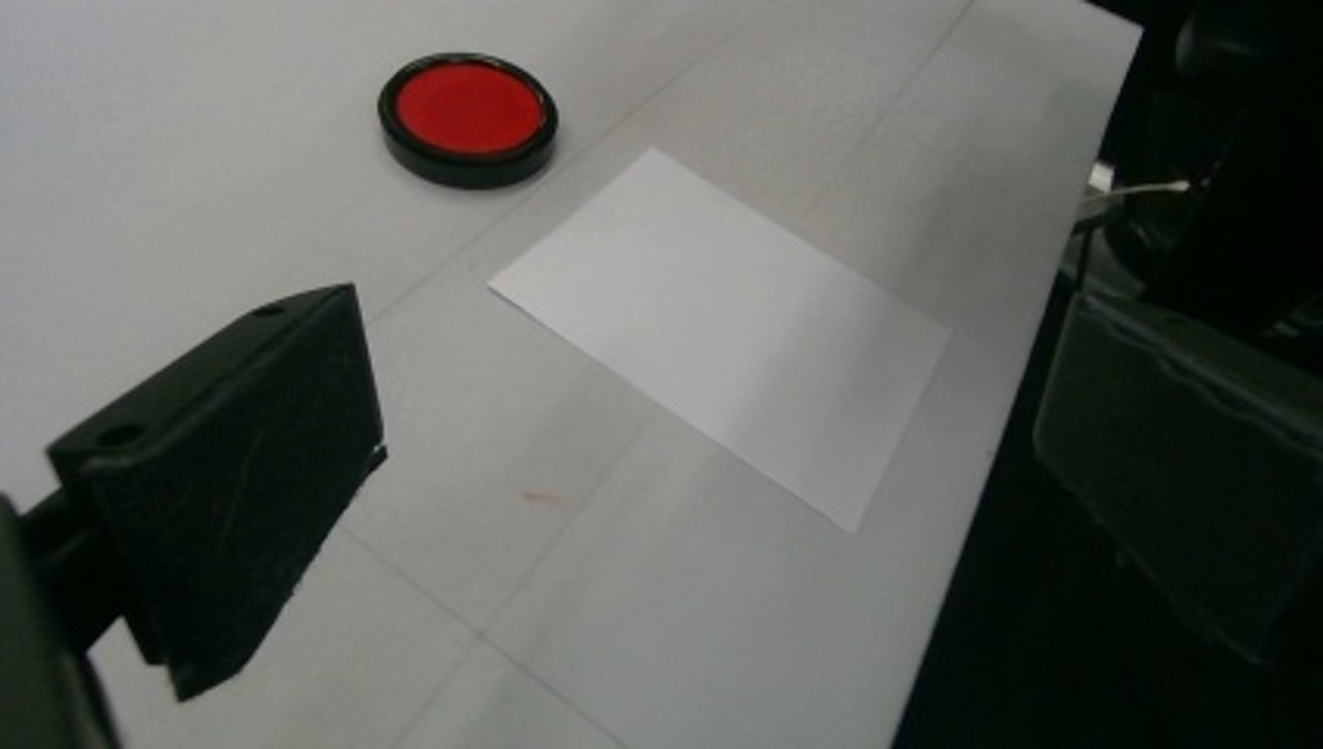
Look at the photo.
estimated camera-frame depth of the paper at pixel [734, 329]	9.9 inches
